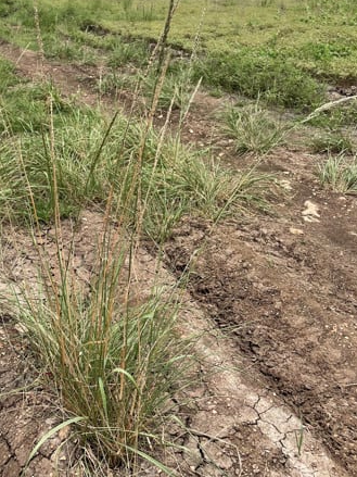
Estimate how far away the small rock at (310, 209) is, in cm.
287.3
